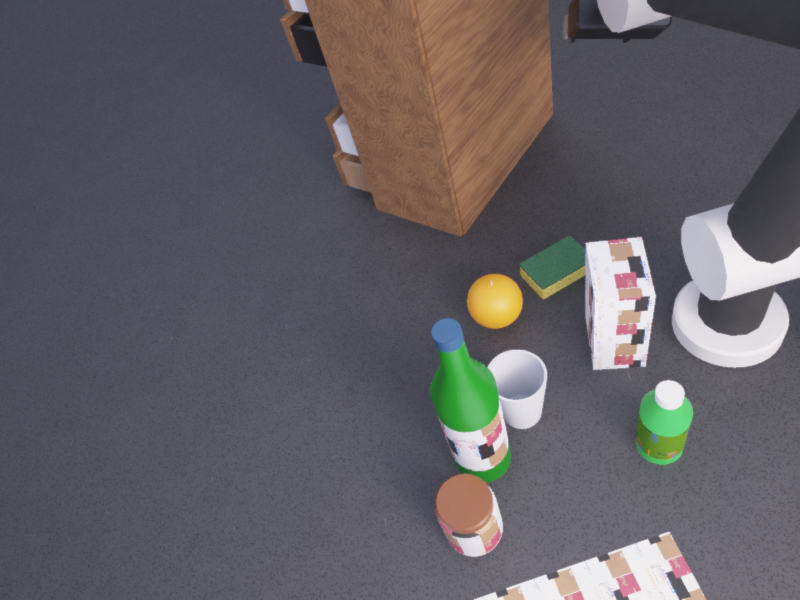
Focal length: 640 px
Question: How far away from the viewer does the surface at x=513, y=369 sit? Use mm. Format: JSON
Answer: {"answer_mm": 868}

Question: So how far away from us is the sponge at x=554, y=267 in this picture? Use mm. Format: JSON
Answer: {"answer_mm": 998}

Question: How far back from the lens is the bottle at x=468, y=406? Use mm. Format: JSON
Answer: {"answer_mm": 695}

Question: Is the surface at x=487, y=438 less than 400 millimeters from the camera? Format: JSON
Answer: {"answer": false}

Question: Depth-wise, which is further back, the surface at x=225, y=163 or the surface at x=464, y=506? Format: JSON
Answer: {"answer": "surface at x=225, y=163"}

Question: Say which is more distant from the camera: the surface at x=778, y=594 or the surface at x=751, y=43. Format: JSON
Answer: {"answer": "surface at x=751, y=43"}

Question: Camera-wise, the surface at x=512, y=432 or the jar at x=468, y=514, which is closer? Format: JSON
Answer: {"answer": "jar at x=468, y=514"}

